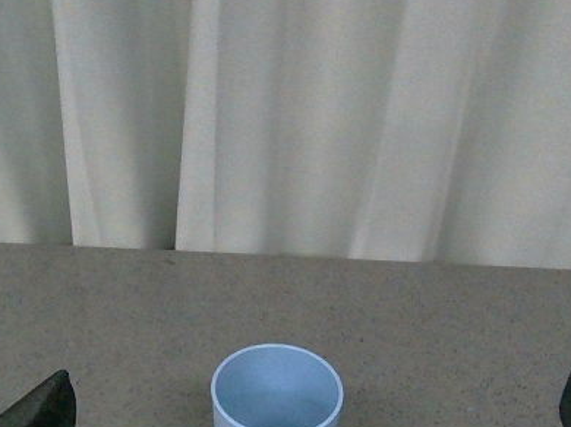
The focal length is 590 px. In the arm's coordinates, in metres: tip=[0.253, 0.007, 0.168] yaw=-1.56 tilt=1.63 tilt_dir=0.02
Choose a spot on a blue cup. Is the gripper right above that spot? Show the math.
Blue cup: at (275, 391)
Where the gripper would land: below the image
Error right in the image ~ 0.009 m
Error up in the image ~ 0.232 m
Image right, in the arm's axes = (cos(yaw), sin(yaw)) = (cos(-1.56), sin(-1.56)) = (0.011, -1.000)
Image up, in the arm's axes = (-sin(yaw), cos(yaw)) = (1.000, 0.011)
Move = error right * image right + error up * image up = 0.009 * (0.011, -1.000) + 0.232 * (1.000, 0.011) = (0.232, -0.006) m
Target = tip + move = (0.253, 0.007) + (0.232, -0.006) = (0.485, 0.001) m
Distance to move = sqrt(0.232**2 + (-0.006)**2) = 0.232 m
Lined up (within 0.02 m)? 0.232 >= 0.02, so no
